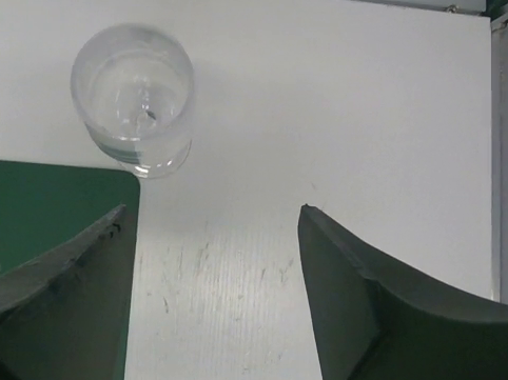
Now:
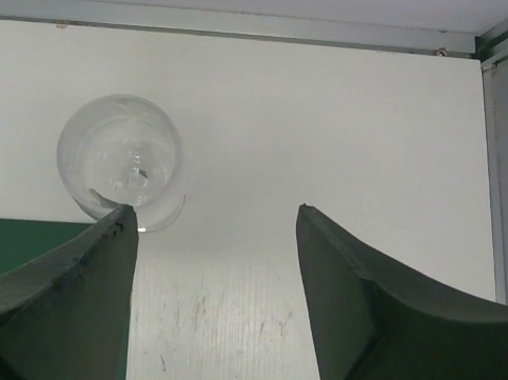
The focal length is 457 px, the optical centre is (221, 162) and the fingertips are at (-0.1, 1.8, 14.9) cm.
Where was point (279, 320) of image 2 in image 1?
[280, 267]
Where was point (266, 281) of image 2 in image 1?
[268, 229]
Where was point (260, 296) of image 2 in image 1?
[262, 243]
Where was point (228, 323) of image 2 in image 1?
[230, 268]
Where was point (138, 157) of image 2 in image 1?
[148, 96]
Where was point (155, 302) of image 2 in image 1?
[159, 246]
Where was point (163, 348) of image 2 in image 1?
[167, 291]
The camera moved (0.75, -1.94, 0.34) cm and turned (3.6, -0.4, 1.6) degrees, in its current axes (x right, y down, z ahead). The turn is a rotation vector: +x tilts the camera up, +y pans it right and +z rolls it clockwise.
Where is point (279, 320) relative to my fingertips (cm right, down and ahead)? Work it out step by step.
In image 1: (280, 267)
Lens distortion: small
With the camera's turn undone = (280, 267) rotated by (-3.6, 0.4, -1.6) degrees = (288, 296)
Shift in y = 296 - 320 = -24 px
Pixels from centre = 296 - 162 = 134 px
Depth = (focal length · move down - pixels from centre · move ahead) / shift = (457 · (-1.94) - 134 · 0.34) / (-24) = (-886.58 - 45.56) / (-24) = -932.14 / (-24) = 38.8 cm
Right of the camera ≈ 5.0 cm
Down from the camera ≈ 13.6 cm
Offset = (right, down, depth) - fingertips = (5.0, 13.6, 38.8) - (-0.1, 1.8, 14.9) = (5.1, 11.8, 23.9) cm
Between the fingers? no
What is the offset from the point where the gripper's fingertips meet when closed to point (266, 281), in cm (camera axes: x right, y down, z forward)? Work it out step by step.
In image 1: (268, 229)
Lens distortion: small
With the camera's turn undone = (268, 229) rotated by (-3.6, 0.4, -1.6) degrees = (274, 257)
Shift in y = 257 - 281 = -24 px
Pixels from centre = 257 - 162 = 95 px
Depth = (focal length · move down - pixels from centre · move ahead) / shift = (457 · (-1.94) - 95 · 0.34) / (-24) = (-886.58 - 32.3) / (-24) = -918.88 / (-24) = 38.3 cm
Right of the camera = (x - centre x) · depth / focal length = (266 - 221) · 38.3 / 457 = 3.8 cm
Down from the camera = (y - centre y) · depth / focal length = (281 - 162) · 38.3 / 457 = 10.0 cm
Offset = (right, down, depth) - fingertips = (3.8, 10.0, 38.3) - (-0.1, 1.8, 14.9) = (3.9, 8.2, 23.4) cm
Between the fingers? no
